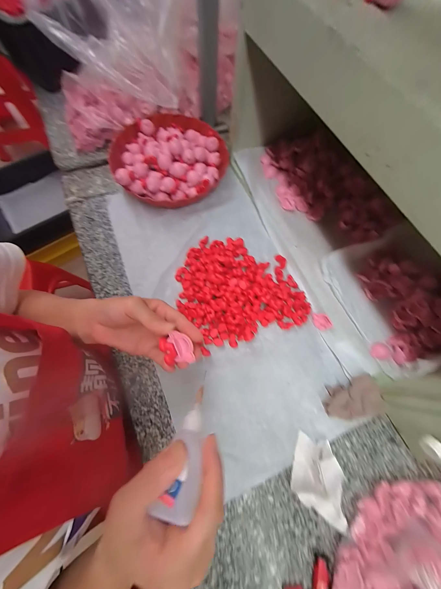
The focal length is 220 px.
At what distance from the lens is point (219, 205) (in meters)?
0.475

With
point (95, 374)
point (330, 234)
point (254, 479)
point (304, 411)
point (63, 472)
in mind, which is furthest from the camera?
point (330, 234)

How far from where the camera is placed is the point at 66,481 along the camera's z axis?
194 mm

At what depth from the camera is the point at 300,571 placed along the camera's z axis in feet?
0.986

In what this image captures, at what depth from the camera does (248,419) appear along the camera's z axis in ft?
1.161

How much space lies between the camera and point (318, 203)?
46.4 cm

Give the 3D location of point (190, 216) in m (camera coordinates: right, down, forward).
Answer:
(-0.066, -0.169, 0.467)

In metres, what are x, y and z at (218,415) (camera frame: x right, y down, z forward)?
(-0.003, 0.200, 0.357)

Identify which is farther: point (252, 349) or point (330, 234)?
point (330, 234)

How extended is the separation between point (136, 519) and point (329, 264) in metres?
0.430

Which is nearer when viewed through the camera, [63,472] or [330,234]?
[63,472]

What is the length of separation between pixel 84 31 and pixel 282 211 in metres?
0.583

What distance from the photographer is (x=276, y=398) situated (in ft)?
1.195

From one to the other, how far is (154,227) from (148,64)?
0.300m

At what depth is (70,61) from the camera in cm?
47.4

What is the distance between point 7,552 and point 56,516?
0.032 meters

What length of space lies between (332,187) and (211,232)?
28.2 centimetres

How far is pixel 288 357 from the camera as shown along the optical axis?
0.384 m

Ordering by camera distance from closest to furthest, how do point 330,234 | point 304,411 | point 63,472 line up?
point 63,472
point 304,411
point 330,234

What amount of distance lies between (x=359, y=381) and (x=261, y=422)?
0.176 m

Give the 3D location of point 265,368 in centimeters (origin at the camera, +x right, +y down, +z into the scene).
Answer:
(7.8, 12.8, 37.8)

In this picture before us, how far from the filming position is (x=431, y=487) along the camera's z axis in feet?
1.025
